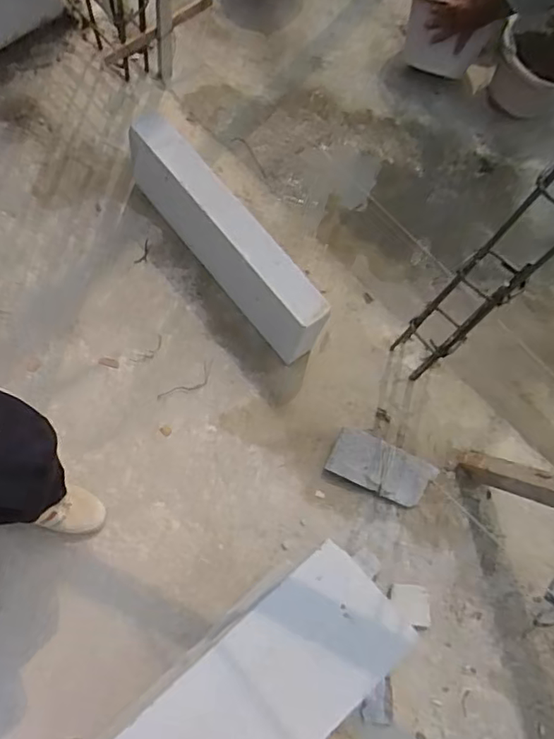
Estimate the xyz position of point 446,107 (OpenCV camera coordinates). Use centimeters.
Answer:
(40.3, -64.6, 147.8)

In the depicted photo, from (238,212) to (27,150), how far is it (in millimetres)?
619

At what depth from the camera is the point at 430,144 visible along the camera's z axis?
4.828 feet

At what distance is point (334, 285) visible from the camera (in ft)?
4.300

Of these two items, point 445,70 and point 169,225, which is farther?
point 445,70

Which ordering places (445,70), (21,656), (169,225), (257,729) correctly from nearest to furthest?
1. (257,729)
2. (21,656)
3. (169,225)
4. (445,70)

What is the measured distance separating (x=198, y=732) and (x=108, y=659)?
26.8cm

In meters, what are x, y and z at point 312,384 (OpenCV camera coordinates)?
(0.067, 0.034, 1.219)

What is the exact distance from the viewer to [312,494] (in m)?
1.138

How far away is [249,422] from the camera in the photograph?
117.3 centimetres

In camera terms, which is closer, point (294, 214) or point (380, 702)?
point (380, 702)

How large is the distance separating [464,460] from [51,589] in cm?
84.5

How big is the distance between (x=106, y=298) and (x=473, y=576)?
95.1cm

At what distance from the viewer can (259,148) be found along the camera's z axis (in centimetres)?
143.4

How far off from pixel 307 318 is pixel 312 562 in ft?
1.399

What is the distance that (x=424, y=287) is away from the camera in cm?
134.3

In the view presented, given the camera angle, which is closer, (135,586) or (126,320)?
(135,586)

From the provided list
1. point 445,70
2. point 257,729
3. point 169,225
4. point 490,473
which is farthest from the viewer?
point 445,70

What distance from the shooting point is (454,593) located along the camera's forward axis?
1124 millimetres

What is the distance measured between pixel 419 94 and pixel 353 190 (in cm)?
29.9

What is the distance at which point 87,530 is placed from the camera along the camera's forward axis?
1.021m

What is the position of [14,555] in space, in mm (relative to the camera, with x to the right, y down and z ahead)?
(-506, 357, 1003)

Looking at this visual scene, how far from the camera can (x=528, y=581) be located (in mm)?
1151
